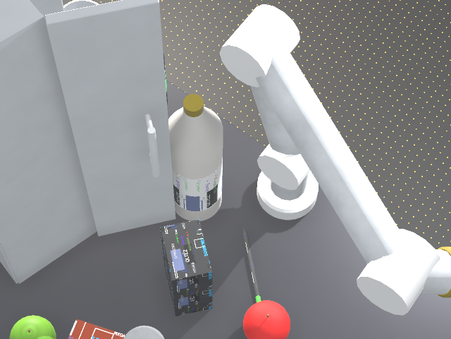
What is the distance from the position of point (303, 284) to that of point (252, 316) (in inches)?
5.21

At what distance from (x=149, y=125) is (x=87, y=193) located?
0.790 feet

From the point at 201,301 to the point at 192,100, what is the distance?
34.1 cm

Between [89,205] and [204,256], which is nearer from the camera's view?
[204,256]

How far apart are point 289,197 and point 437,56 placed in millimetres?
1168

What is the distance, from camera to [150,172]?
1518 mm

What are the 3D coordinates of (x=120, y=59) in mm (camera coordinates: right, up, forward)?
(-132, 138, 1240)

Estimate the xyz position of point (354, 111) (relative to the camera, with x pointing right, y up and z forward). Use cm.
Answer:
(33.7, 15.0, 258.2)

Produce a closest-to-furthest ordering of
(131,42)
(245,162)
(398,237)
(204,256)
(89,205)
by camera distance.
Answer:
(131,42) → (398,237) → (204,256) → (89,205) → (245,162)

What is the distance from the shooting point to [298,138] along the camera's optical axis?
1356 millimetres

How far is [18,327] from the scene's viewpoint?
1529mm

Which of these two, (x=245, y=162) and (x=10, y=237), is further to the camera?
(x=245, y=162)

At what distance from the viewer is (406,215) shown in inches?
96.17

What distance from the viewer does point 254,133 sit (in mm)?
2548

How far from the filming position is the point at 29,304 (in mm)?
1611

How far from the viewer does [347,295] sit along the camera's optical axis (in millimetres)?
1625

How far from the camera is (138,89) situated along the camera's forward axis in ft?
4.294

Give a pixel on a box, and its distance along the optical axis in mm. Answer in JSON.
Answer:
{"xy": [187, 267], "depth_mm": 1478}
